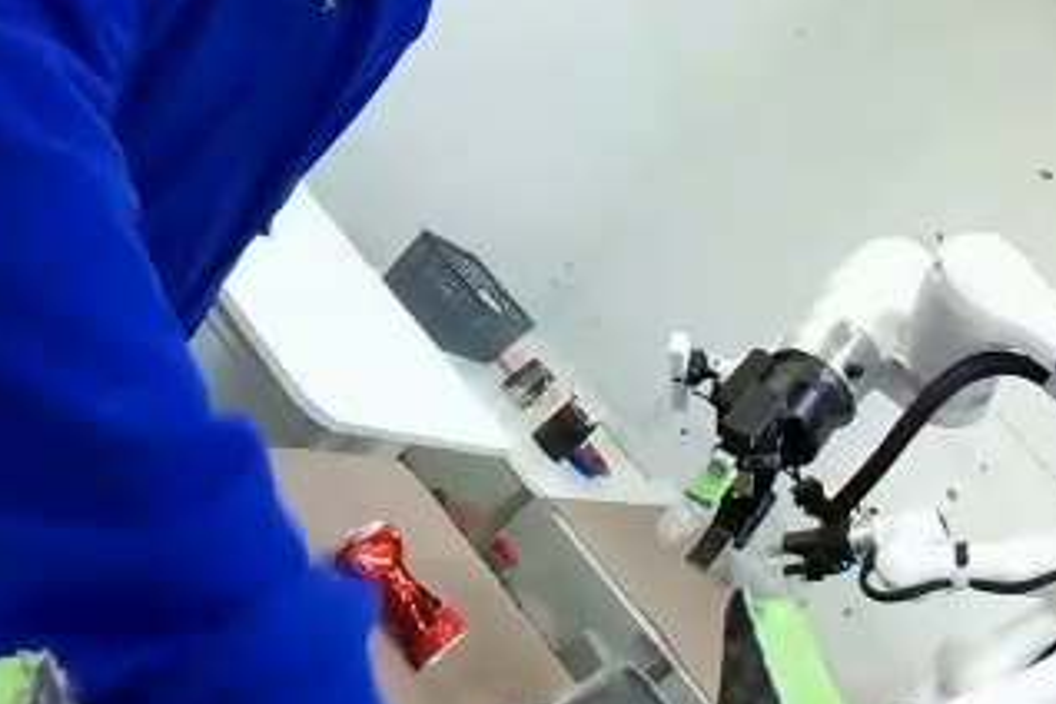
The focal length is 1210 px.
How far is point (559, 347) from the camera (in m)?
3.88
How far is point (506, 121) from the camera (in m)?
3.34
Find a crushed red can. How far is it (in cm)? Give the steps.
Pixel: (423, 622)
Edge pixels: (359, 533), (444, 652)
Apparent size = √((444 − 359)² + (652 − 533)²) = 146 px
True size ≈ 11.8 cm
Depth = focal length × true size / apparent size = 1210 × 11.8 / 146 = 97.8 cm
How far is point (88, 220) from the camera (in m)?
0.40
